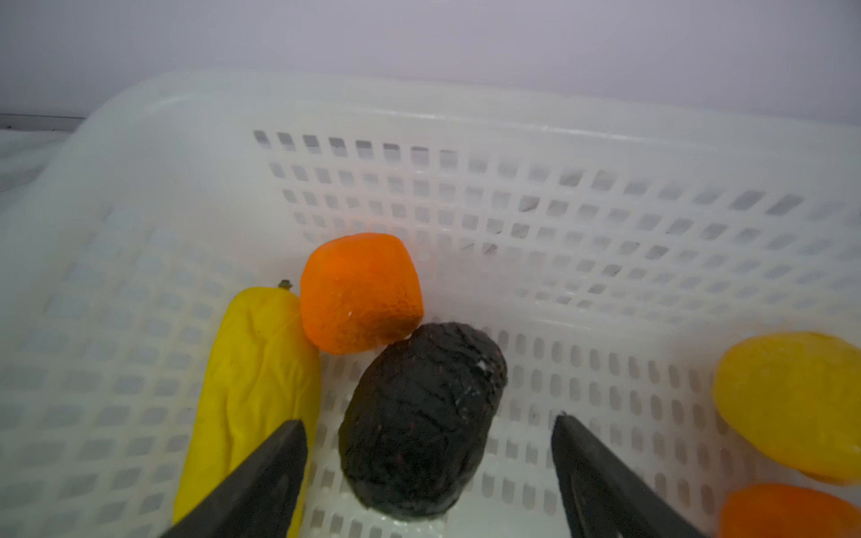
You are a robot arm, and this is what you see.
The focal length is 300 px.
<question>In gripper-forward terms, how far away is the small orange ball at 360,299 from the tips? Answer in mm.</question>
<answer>43</answer>
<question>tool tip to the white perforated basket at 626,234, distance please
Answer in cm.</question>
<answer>10.0</answer>
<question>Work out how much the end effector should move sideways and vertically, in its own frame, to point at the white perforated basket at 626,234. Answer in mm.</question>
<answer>right by 78; up by 44</answer>
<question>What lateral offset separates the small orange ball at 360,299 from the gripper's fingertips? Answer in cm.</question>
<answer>left by 2.5</answer>
